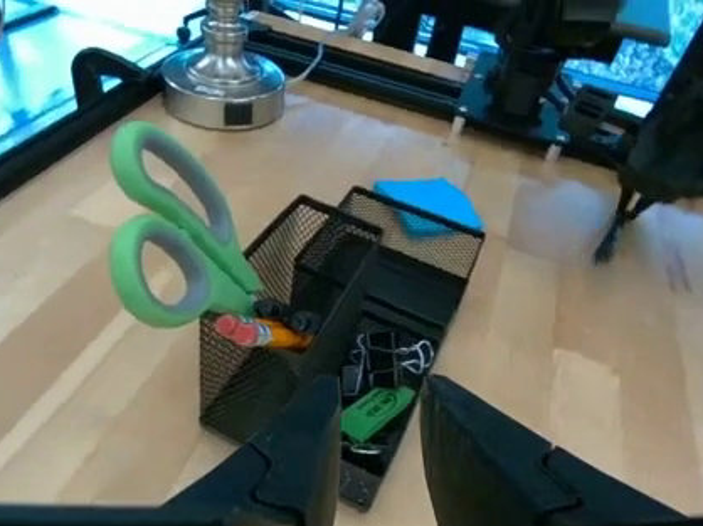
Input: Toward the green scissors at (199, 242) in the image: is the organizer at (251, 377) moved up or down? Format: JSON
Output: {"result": "up"}
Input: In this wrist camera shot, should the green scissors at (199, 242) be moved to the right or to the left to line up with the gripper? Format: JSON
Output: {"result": "right"}
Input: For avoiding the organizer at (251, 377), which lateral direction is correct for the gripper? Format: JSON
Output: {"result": "right"}
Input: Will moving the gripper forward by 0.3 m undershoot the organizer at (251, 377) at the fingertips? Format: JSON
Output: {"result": false}
